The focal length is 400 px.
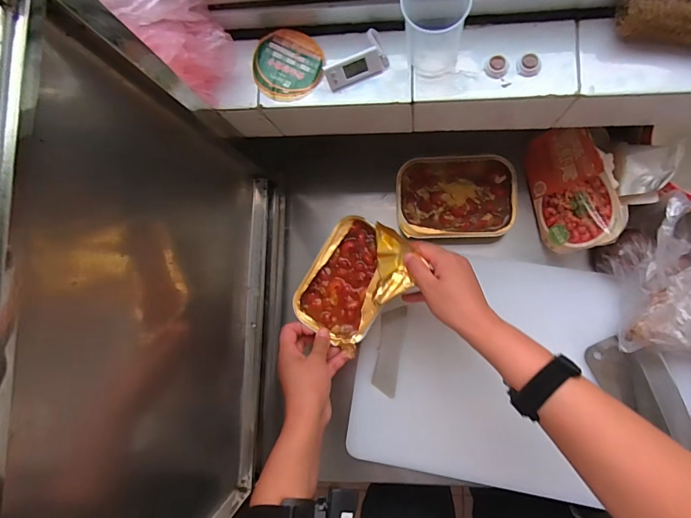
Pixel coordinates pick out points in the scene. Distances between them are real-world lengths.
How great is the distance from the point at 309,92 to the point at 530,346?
32.2 cm

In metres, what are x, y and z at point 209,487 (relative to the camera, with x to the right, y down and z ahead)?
(-0.156, 0.267, 0.478)

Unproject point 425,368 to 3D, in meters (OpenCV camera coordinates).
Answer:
(0.110, 0.149, 0.529)

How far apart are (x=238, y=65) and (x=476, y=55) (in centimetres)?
22.6

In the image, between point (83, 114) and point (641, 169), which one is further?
point (641, 169)

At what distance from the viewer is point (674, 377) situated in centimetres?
47.2

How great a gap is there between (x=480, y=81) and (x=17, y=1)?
0.326m

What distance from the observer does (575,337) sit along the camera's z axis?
49.7cm

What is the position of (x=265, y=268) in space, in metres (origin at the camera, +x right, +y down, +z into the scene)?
(-0.105, 0.013, 0.547)

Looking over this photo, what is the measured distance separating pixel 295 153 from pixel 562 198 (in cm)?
38.4

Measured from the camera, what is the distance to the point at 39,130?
9.66 inches

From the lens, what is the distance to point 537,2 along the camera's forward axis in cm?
34.2

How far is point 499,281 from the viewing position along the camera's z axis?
0.555m

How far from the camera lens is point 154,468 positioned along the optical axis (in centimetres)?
45.1

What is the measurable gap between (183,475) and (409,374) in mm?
293

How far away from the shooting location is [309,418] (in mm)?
414

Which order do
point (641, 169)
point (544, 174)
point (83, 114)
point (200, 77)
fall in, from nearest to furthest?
point (83, 114) < point (200, 77) < point (641, 169) < point (544, 174)

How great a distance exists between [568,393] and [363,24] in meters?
0.389

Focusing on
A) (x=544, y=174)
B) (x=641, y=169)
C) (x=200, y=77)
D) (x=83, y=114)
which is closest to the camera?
(x=83, y=114)

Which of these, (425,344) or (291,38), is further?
(425,344)

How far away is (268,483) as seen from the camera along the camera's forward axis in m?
0.374

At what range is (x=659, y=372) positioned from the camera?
18.91 inches

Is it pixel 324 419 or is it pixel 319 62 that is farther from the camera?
pixel 324 419
